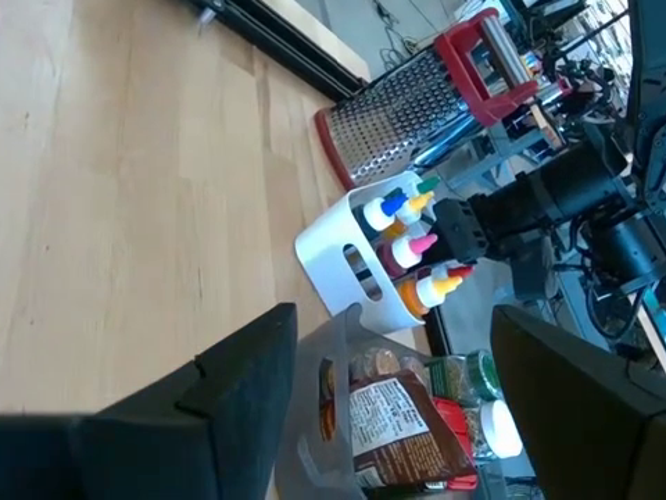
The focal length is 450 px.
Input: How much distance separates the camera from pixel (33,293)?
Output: 26.2 cm
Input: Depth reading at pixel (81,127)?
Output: 33.2 cm
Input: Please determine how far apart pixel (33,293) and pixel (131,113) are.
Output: 17.5 cm
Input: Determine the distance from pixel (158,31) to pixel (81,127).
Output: 16.5 cm
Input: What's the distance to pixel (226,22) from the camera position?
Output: 53.2 cm
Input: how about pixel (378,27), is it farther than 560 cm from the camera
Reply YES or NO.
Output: NO
